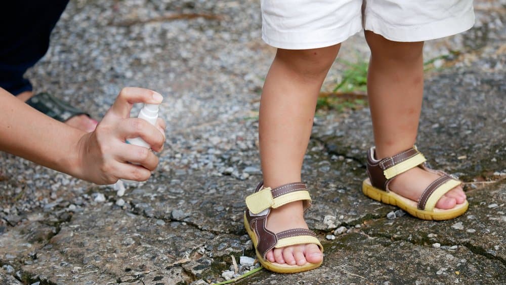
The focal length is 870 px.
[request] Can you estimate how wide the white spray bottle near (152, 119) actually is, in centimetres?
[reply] That'd be about 2.4 cm.
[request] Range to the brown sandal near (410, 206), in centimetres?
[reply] Roughly 112.2 cm from the viewpoint.
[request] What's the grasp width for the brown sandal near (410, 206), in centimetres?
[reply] Around 7.3 cm across.
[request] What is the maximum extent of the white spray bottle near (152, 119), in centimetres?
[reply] Best guess, 10.1 cm.
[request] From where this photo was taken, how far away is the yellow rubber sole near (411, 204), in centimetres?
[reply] It's roughly 112.4 cm from the lens.
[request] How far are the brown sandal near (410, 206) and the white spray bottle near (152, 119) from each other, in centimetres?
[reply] Estimated: 39.5 cm.
